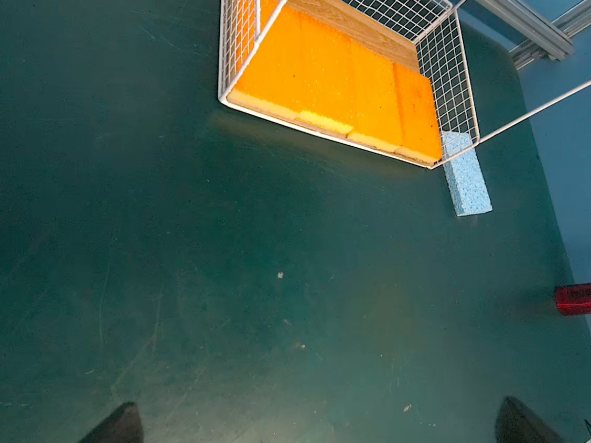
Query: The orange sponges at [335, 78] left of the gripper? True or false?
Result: False
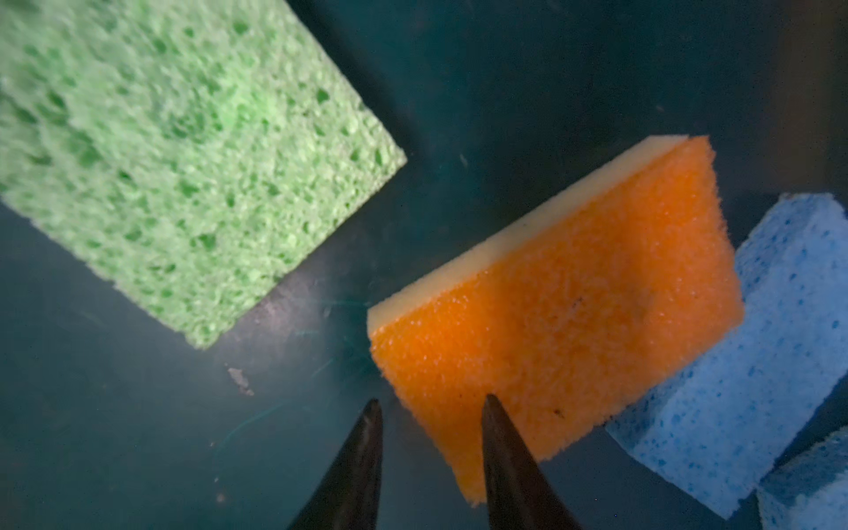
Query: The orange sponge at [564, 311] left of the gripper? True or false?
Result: False
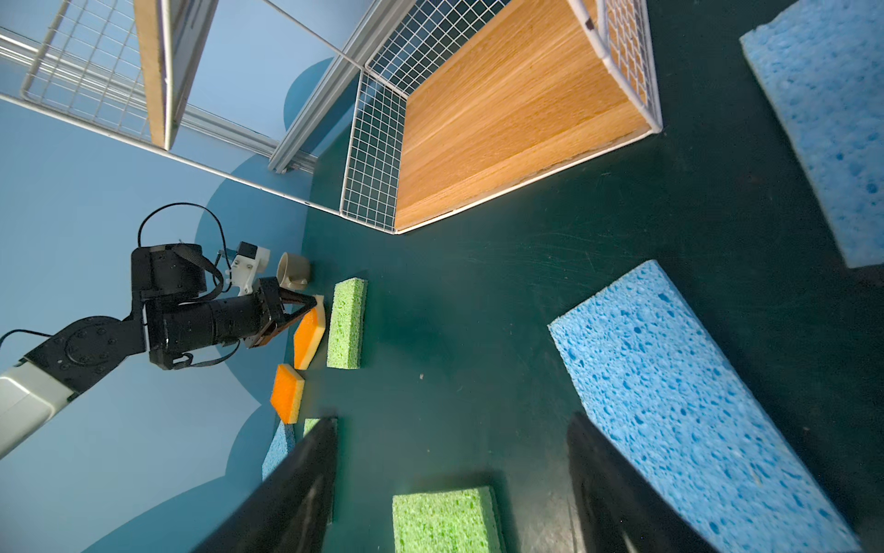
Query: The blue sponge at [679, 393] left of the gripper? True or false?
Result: False
